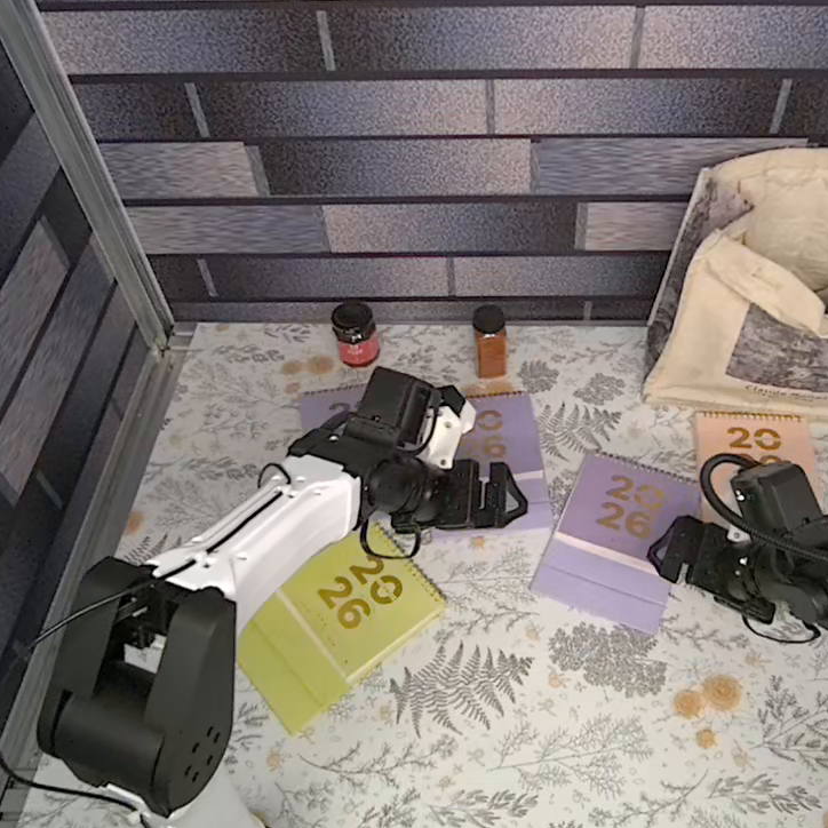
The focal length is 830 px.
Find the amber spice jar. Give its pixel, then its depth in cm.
(488, 319), 110.7 cm
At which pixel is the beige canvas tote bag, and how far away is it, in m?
(827, 284), 1.122 m
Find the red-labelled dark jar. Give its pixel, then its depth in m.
(356, 334), 1.130 m
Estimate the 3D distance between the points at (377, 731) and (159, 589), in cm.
44.4
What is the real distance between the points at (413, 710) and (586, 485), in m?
0.340
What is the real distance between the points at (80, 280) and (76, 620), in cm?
74.6
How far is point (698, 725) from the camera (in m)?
0.870
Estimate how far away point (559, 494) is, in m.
1.050
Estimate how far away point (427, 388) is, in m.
0.763
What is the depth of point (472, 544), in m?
1.007
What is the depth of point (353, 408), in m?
1.125
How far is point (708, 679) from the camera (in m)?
0.900
